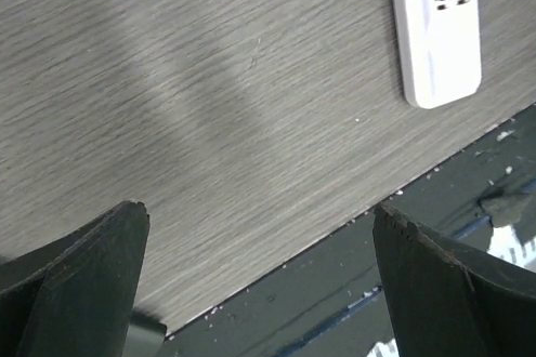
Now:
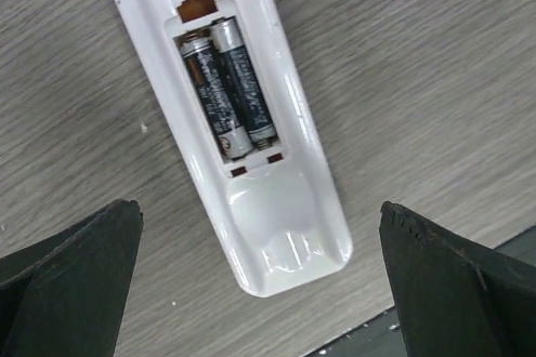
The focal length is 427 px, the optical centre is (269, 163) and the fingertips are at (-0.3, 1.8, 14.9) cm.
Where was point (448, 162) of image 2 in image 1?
[521, 36]
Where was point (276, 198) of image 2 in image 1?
[451, 34]
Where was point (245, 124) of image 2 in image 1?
out of view
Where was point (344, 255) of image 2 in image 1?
[476, 84]
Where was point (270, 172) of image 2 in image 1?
[453, 14]
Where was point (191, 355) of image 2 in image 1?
[358, 165]
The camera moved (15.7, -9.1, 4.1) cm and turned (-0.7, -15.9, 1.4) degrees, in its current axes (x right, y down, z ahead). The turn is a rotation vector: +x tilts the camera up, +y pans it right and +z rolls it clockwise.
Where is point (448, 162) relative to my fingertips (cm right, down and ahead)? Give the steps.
In image 1: (521, 36)
Lens distortion: small
With the camera's turn undone = (521, 36) rotated by (0.7, 15.9, -1.4) degrees = (715, -12)
Shift in x = 715 - 448 = 267 px
Pixels from centre = 715 - 269 = 446 px
Depth = (focal length * move right - pixels from centre * move ahead) / shift = (427 * 15.7 - 446 * 4.1) / 267 = (6703.9 - 1828.6) / 267 = 4875.3 / 267 = 18.3 cm
Right of the camera = (x - centre x) * depth / focal length = (448 - 269) * 18.3 / 427 = 7.7 cm
Down from the camera = (y - centre y) * depth / focal length = (162 - 163) * 18.3 / 427 = 0.0 cm
Offset = (right, down, depth) - fingertips = (7.7, 0.0, 18.3) - (-0.3, 1.8, 14.9) = (8.0, -1.8, 3.4) cm
Between the fingers? no
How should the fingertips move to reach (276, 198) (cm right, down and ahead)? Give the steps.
In image 1: (451, 34)
Lens distortion: small
With the camera's turn undone = (451, 34) rotated by (0.7, 15.9, -1.4) degrees = (612, -3)
Shift in x = 612 - 276 = 336 px
Pixels from centre = 612 - 269 = 343 px
Depth = (focal length * move right - pixels from centre * move ahead) / shift = (427 * 15.7 - 343 * 4.1) / 336 = (6703.9 - 1406.3) / 336 = 5297.6 / 336 = 15.8 cm
Right of the camera = (x - centre x) * depth / focal length = (276 - 269) * 15.8 / 427 = 0.3 cm
Down from the camera = (y - centre y) * depth / focal length = (198 - 163) * 15.8 / 427 = 1.3 cm
Offset = (right, down, depth) - fingertips = (0.3, 1.3, 15.8) - (-0.3, 1.8, 14.9) = (0.6, -0.5, 0.9) cm
Between the fingers? maybe
